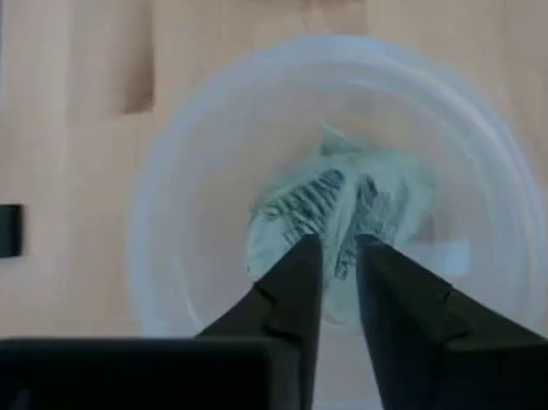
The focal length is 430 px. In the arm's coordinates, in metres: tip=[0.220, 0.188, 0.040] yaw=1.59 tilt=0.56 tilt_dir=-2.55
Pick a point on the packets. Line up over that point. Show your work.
Packets: pixel (333, 204)
Spot straight below the gripper: (367, 243)
Offset right in the image ~ -0.008 m
Offset up in the image ~ 0.013 m
Image right, in the arm's axes = (cos(yaw), sin(yaw)) = (cos(1.59), sin(1.59)) = (-0.019, 1.000)
Image up, in the arm's axes = (-sin(yaw), cos(yaw)) = (-1.000, -0.019)
Move = offset right * image right + offset up * image up = -0.008 * (-0.019, 1.000) + 0.013 * (-1.000, -0.019) = (-0.013, -0.008) m
Target = tip + move = (0.220, 0.188) + (-0.013, -0.008) = (0.207, 0.180) m
Distance to move = sqrt((-0.013)**2 + (-0.008)**2) = 0.015 m
Lined up already (within 0.02 m)? 0.015 < 0.02, so yes
